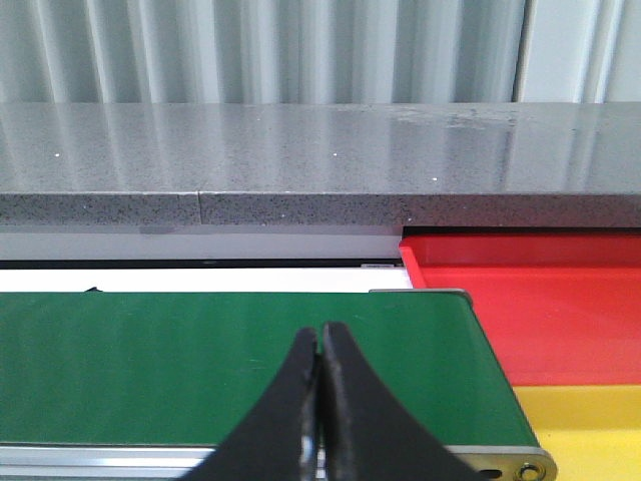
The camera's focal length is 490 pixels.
You're trying to reach the red tray at (557, 298). Move left or right?
The lateral correction needed for the red tray at (557, 298) is to the right.
You're trying to reach the yellow tray at (588, 425). Move left or right?
The lateral correction needed for the yellow tray at (588, 425) is to the right.
How far must the end effector move forward until its tips are level with the yellow tray at (588, 425), in cm?
The gripper's remaining advance to be level with the yellow tray at (588, 425) is 16.5 centimeters.
If the end effector travels 50 centimeters straight along where it's pointed, does it stop short of the red tray at (557, 298)? Answer yes or no.
No.
